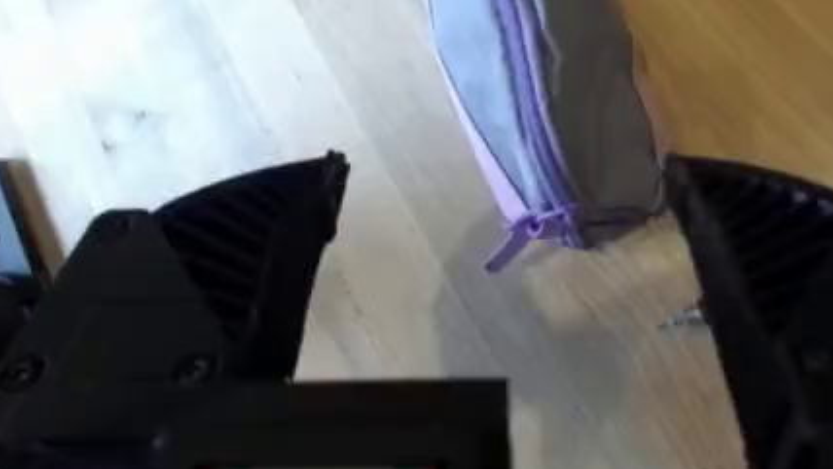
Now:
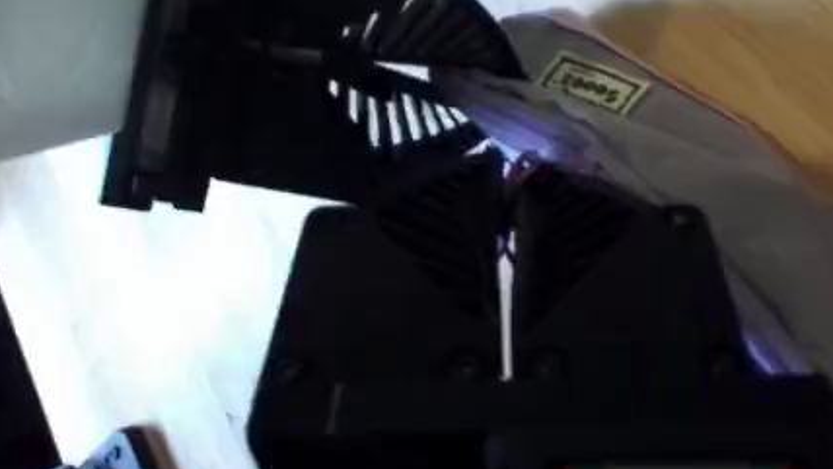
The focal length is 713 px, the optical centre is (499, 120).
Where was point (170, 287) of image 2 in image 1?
[61, 35]
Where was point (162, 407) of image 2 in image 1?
[33, 145]
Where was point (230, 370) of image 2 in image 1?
[114, 108]
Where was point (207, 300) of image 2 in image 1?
[99, 47]
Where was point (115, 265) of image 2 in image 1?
[3, 16]
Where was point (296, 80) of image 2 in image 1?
out of view
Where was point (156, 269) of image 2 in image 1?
[48, 20]
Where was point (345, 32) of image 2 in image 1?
out of view
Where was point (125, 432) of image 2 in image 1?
out of view
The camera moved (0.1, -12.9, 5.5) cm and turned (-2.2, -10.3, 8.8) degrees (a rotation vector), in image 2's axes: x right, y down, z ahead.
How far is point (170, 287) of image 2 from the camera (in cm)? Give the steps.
Same point in image 1: (61, 35)
Lens distortion: small
Corrected for the turn = (61, 35) rotated by (2.2, 10.3, -8.8) degrees = (211, 69)
Parallax in y = 69 - 287 = -218 px
Pixels from centre = 69 - 120 = -51 px
Depth = (focal length × move down - pixels from centre × move ahead) / parallax = (713 × (-12.9) - (-51) × 5.5) / (-218) = (-9197.7 - (-280.5)) / (-218) = -8917.2 / (-218) = 40.9 cm
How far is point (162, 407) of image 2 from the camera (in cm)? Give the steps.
Same point in image 1: (33, 145)
Lens distortion: small
Corrected for the turn = (33, 145) rotated by (2.2, 10.3, -8.8) degrees = (205, 172)
Parallax in y = 172 - 407 = -235 px
Pixels from centre = 172 - 120 = 52 px
Depth = (focal length × move down - pixels from centre × move ahead) / parallax = (713 × (-12.9) - 52 × 5.5) / (-235) = (-9197.7 - 286) / (-235) = -9483.7 / (-235) = 40.4 cm
